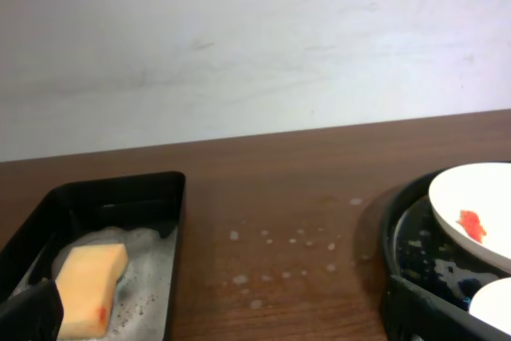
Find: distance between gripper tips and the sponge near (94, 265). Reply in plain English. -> I'd put it at 24.5 centimetres.
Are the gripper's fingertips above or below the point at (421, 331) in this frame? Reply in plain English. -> The gripper's fingertips appear above the point at (421, 331) in the frame.
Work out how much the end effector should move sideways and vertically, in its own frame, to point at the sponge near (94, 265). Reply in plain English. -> In the end effector's frame, pointing the fingers straight at the sponge near (94, 265) calls for a shift of 12.0 centimetres to the left and 13.2 centimetres down.
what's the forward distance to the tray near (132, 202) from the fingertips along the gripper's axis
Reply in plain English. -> 30.6 centimetres ahead.
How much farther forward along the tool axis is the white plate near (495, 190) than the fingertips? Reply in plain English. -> About 26.8 centimetres along the axis.
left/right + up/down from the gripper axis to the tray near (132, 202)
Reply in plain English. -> To center the tray near (132, 202) on the tool axis, the gripper moves 12.0 centimetres to the left and 14.3 centimetres down.
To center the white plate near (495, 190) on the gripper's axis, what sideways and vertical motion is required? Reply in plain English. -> The gripper should go 32.3 centimetres to the right and 10.4 centimetres down.
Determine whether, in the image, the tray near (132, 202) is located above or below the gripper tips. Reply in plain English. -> The tray near (132, 202) appears above the gripper tips in the image.
